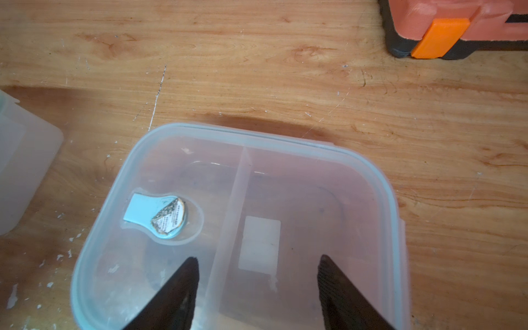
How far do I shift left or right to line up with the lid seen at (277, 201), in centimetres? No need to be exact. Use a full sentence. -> The off-center distance of the lid seen at (277, 201) from the gripper centerline is 2 centimetres right.
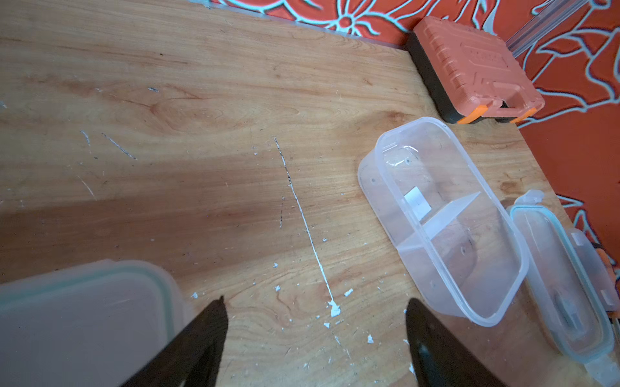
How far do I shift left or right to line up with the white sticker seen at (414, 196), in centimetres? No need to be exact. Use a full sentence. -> The off-center distance of the white sticker seen at (414, 196) from the gripper centerline is 14 centimetres right.
